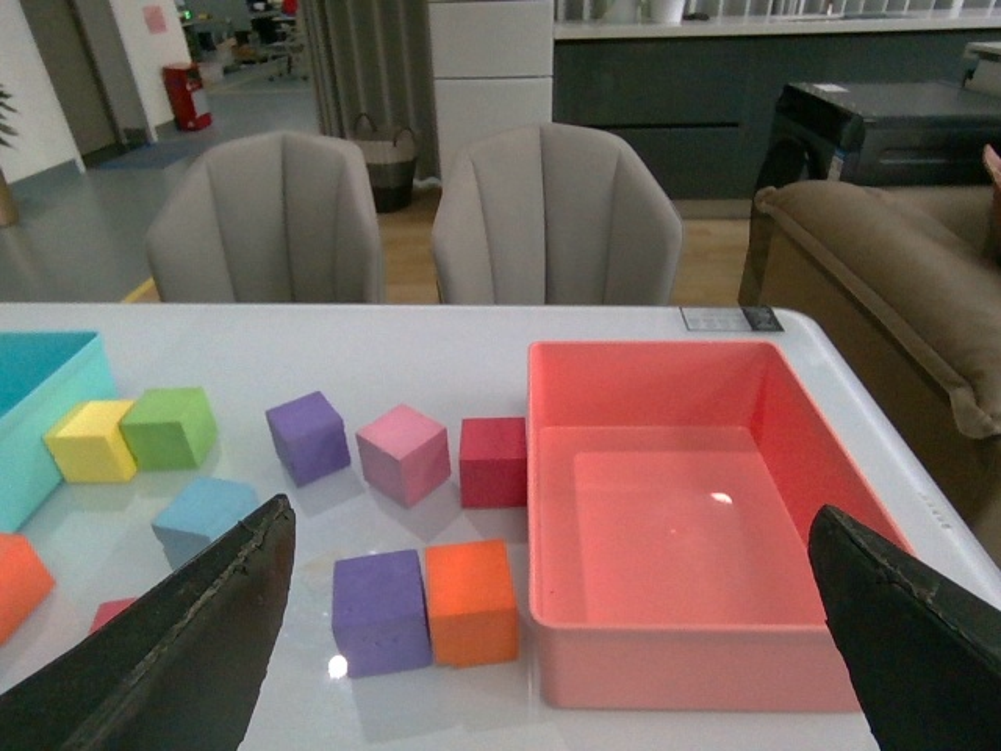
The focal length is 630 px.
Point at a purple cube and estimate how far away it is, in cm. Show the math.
Position in the image: (379, 612)
Opposite edges: (370, 556), (387, 672)
Apparent size = √((387 − 370)² + (672 − 556)²) = 117 px
Actual size ≈ 8.2 cm
Distance = focal length × actual size ÷ apparent size = 630 × 8.2 ÷ 117 = 44.2 cm
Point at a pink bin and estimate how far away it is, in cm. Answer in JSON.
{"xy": [688, 675], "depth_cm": 38.7}
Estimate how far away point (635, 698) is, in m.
0.41
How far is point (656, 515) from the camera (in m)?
0.57
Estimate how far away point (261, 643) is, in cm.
8.8
